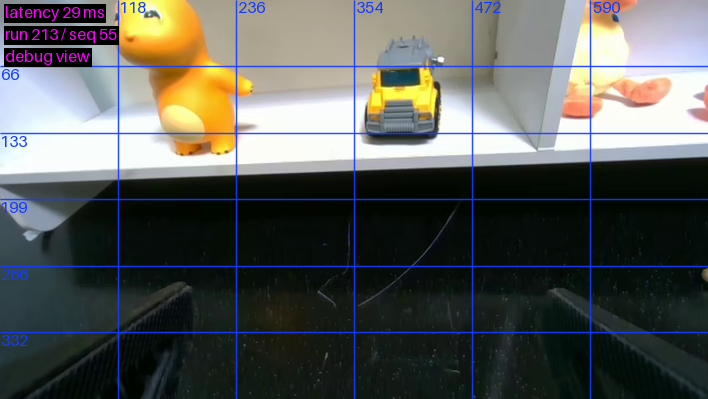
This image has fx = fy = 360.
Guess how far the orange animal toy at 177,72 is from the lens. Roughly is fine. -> I'd say 30 cm.
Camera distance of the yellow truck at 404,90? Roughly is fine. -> Estimated at 29 cm.
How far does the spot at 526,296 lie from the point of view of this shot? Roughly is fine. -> Roughly 28 cm.
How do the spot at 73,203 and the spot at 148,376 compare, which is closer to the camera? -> I'd say the spot at 148,376.
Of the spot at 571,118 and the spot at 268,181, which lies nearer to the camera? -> It's the spot at 571,118.
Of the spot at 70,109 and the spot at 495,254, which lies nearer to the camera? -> I'd say the spot at 495,254.
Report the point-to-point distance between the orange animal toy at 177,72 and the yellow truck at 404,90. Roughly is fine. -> My estimate is 19 cm.
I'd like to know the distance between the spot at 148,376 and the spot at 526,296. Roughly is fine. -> ~27 cm
